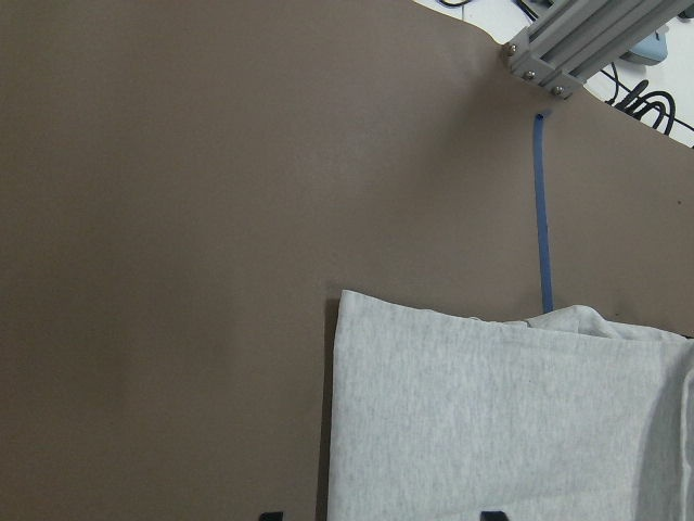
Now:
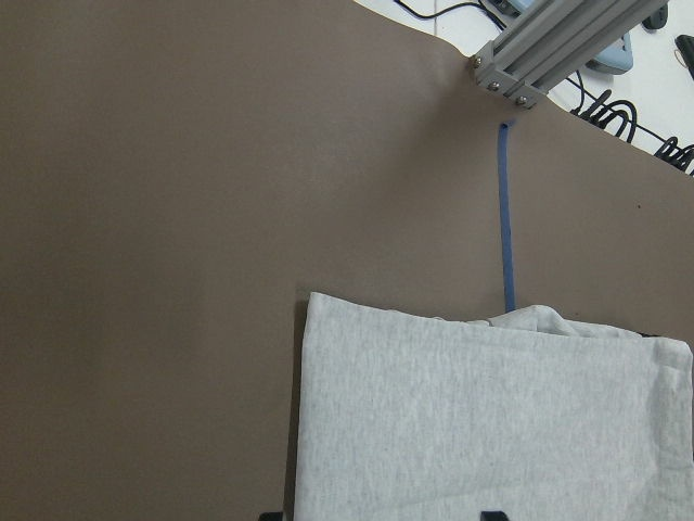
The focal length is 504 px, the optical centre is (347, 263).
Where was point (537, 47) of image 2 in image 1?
[577, 32]
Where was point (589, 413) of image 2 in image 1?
[632, 419]
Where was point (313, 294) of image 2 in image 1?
[345, 292]
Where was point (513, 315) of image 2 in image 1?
[553, 315]
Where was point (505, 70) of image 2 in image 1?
[542, 57]
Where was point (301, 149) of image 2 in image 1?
[331, 140]
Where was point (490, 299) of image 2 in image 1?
[527, 298]
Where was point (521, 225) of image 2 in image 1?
[558, 220]
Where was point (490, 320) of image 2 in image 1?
[529, 321]
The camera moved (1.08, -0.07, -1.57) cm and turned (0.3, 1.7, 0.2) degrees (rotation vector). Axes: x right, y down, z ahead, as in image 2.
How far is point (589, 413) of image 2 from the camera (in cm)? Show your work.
In image 1: (632, 419)
Lens distortion: small
Without the rotation = (632, 419) rotated by (-0.3, -1.7, -0.2) degrees = (614, 418)
Parallax in x = 614 - 589 = 25 px
Pixels from centre = 614 - 347 = 267 px
Depth = (focal length * move right - pixels from centre * move ahead) / parallax = (504 * 1.08 - 267 * (-1.57)) / 25 = (544.32 - (-419.19)) / 25 = 963.51 / 25 = 38.5 cm
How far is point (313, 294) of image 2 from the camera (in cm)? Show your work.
In image 1: (345, 292)
Lens distortion: small
Without the rotation = (345, 292) rotated by (-0.3, -1.7, -0.2) degrees = (330, 295)
Parallax in x = 330 - 313 = 17 px
Pixels from centre = 330 - 347 = -17 px
Depth = (focal length * move right - pixels from centre * move ahead) / parallax = (504 * 1.08 - (-17) * (-1.57)) / 17 = (544.32 - 26.69) / 17 = 517.63 / 17 = 30.4 cm
